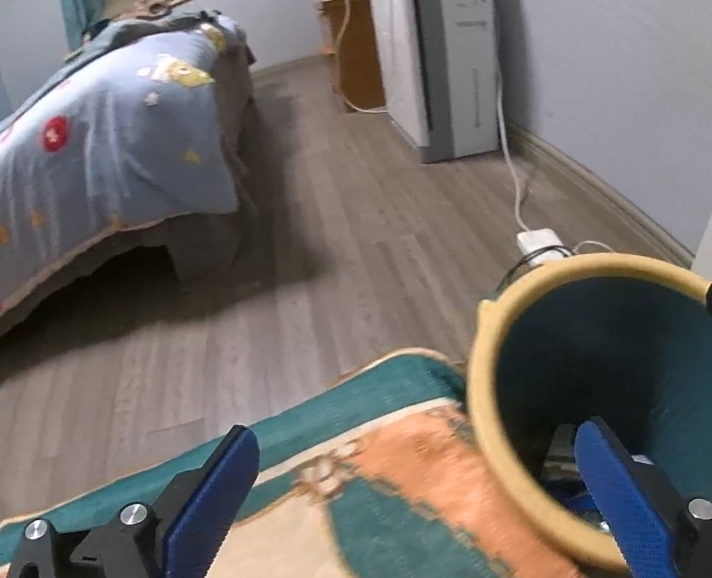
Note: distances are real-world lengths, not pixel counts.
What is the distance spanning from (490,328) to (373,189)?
2.585ft

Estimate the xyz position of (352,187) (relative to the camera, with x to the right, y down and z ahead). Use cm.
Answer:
(-1.5, -26.5, 103.7)

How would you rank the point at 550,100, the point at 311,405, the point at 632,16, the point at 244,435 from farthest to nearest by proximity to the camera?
the point at 550,100, the point at 632,16, the point at 311,405, the point at 244,435

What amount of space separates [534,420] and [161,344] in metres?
0.68

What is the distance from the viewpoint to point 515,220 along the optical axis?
0.80 metres

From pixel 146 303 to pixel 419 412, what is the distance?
80.0cm

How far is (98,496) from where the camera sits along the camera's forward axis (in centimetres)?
24.8

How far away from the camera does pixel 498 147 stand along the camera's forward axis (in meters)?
1.05

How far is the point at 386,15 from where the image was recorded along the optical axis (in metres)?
0.93

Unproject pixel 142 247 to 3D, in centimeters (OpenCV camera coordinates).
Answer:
(-62.8, -12.8, 106.1)

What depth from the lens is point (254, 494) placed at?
235 millimetres

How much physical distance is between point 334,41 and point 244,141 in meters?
0.54

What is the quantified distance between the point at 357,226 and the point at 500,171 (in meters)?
0.41

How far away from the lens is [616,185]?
0.68m

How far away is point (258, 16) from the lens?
250.9 centimetres

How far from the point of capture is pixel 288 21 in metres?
2.58

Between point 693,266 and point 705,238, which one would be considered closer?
point 705,238

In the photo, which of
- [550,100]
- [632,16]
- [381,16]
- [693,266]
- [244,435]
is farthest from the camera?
[381,16]

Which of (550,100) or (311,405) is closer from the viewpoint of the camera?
(311,405)

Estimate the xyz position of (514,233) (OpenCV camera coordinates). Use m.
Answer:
(0.315, -0.115, 0.764)

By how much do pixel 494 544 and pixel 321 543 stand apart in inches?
3.99

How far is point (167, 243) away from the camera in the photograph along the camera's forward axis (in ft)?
2.56

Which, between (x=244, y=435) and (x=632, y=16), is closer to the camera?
(x=244, y=435)
